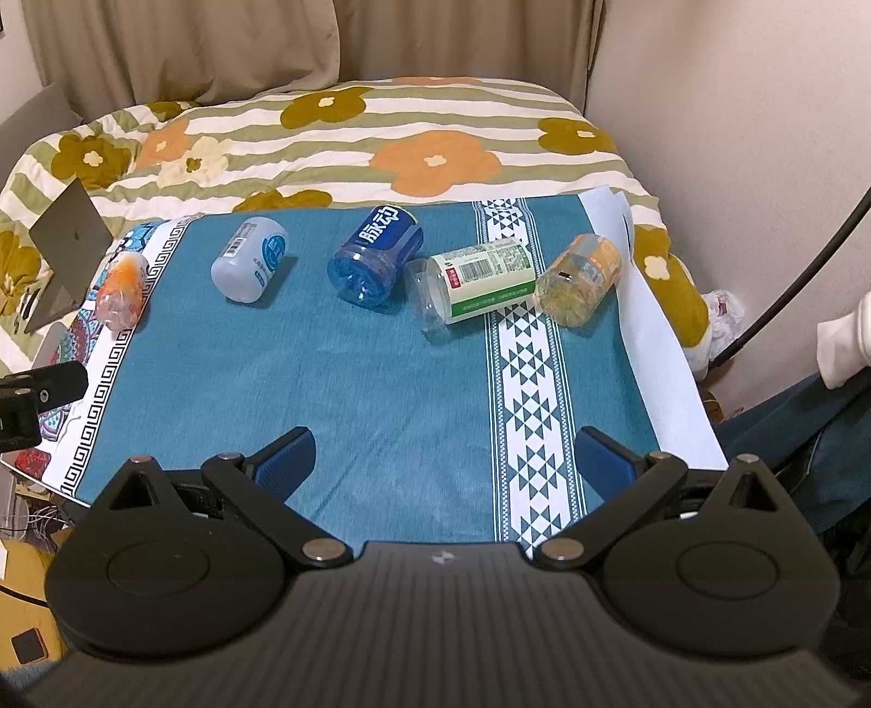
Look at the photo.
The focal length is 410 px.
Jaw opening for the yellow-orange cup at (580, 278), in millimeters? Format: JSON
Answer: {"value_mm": 55}
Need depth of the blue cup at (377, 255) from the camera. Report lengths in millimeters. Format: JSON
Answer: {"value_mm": 341}
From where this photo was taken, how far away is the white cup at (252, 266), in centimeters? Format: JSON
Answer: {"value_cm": 35.1}
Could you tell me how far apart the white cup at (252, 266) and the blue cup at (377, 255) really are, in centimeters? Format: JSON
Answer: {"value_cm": 12.4}
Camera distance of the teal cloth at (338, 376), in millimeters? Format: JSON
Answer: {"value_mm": 339}
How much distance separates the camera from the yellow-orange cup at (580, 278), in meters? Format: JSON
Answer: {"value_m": 0.329}
